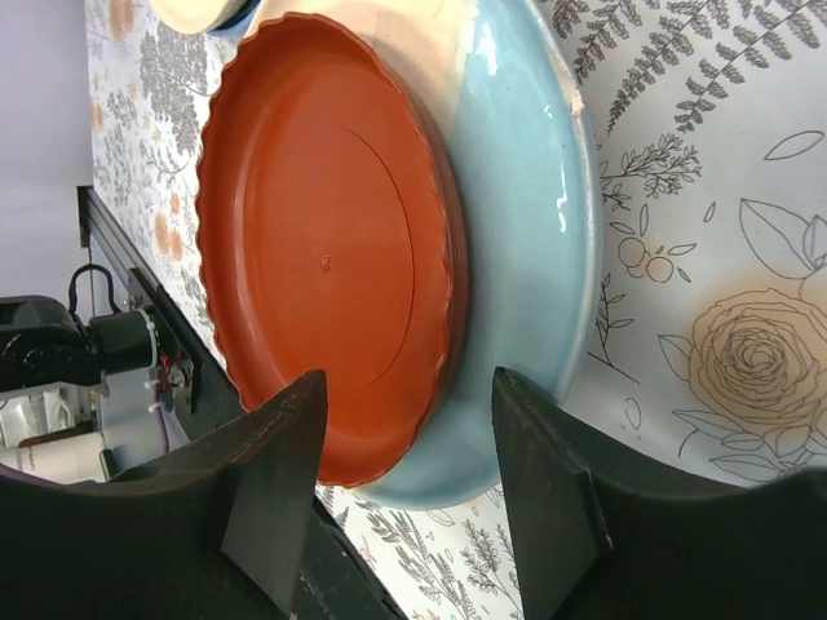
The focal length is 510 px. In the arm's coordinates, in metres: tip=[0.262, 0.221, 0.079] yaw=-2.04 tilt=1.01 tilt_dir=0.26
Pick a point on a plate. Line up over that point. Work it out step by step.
Plate: pixel (331, 233)
Where the gripper would land: (451, 368)
Gap right in the picture ≈ -0.065 m
Gap up in the picture ≈ 0.041 m
Picture right, in the arm's axes = (cos(yaw), sin(yaw)) = (cos(-2.04), sin(-2.04)) = (-0.452, -0.892)
Picture up, in the arm's axes = (-sin(yaw), cos(yaw)) = (0.892, -0.452)
Move = gap right × picture right + gap up × picture up = -0.065 × (-0.452, -0.892) + 0.041 × (0.892, -0.452) = (0.066, 0.039) m
Goal = tip + move = (0.262, 0.221) + (0.066, 0.039) = (0.328, 0.260) m
Length of the move = √(0.066² + 0.039²) = 0.077 m
Lined up to begin with (within 0.02 m)? 0.077 ≥ 0.02, so no
